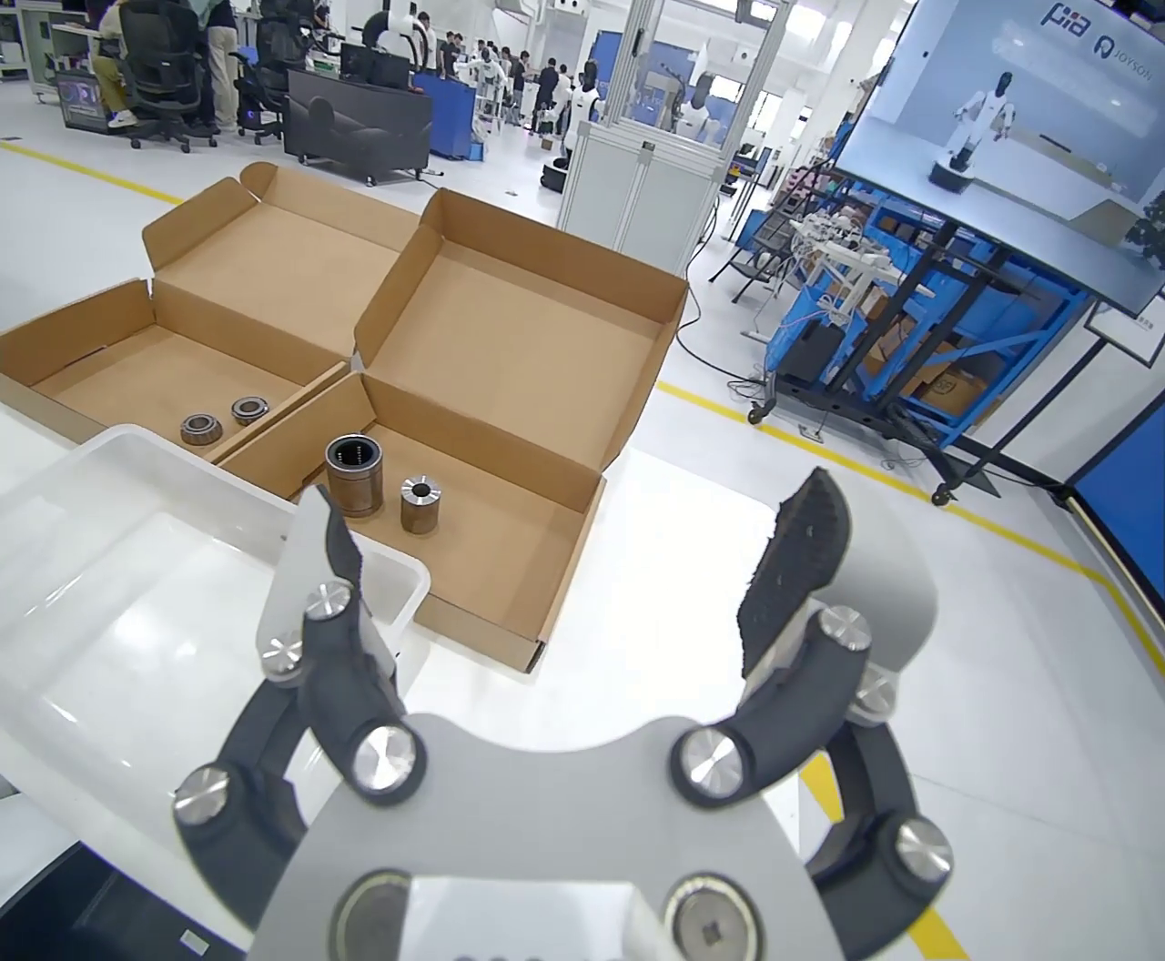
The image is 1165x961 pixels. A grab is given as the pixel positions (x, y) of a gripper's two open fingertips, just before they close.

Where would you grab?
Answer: [[390, 510], [449, 510]]

